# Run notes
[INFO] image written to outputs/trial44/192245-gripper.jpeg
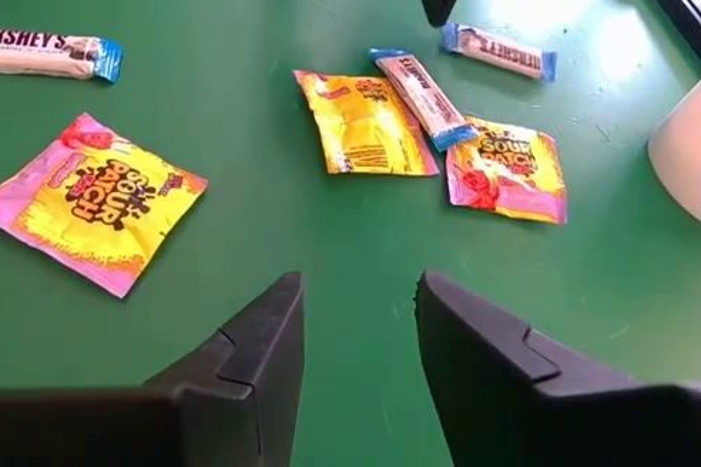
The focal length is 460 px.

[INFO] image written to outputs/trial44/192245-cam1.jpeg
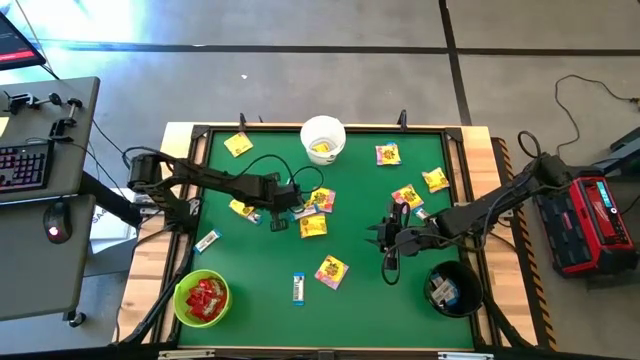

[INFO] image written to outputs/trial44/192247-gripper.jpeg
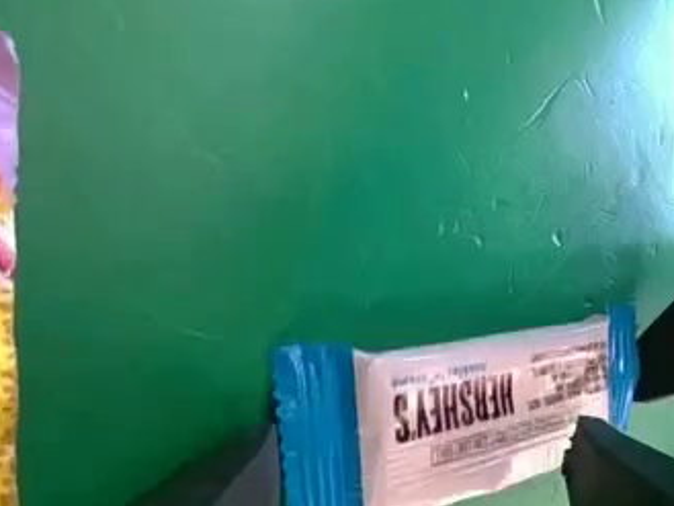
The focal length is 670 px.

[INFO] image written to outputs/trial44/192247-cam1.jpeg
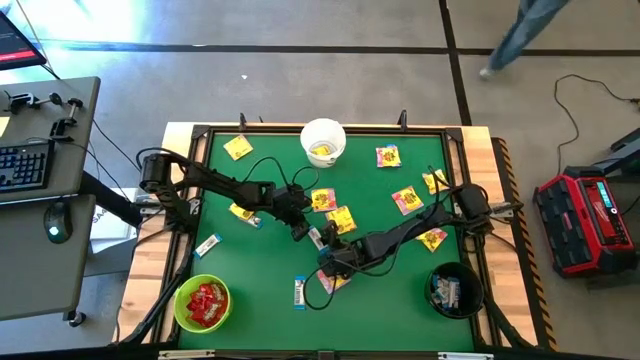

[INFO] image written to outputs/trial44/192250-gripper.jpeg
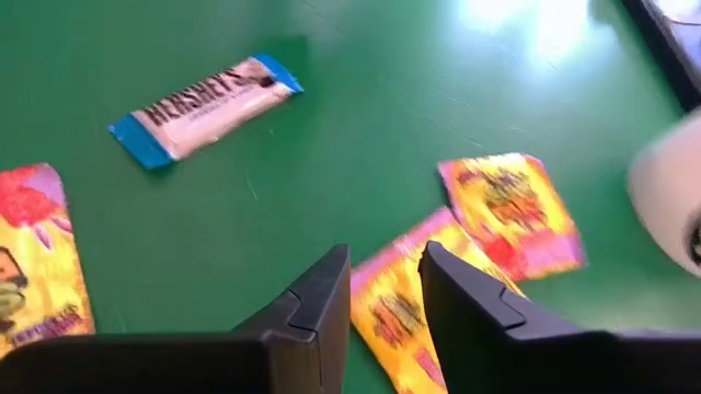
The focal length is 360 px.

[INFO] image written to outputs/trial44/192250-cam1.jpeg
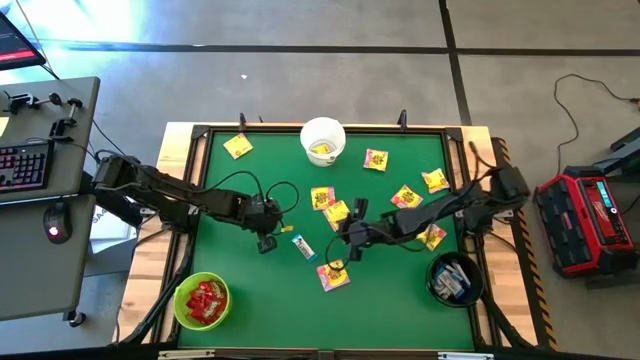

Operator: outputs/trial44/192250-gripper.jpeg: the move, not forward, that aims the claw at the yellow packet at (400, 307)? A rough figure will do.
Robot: Right by 1 cm, then down by 5 cm.
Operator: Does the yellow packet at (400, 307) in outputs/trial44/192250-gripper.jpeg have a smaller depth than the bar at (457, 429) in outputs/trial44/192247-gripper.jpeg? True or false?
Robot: False.
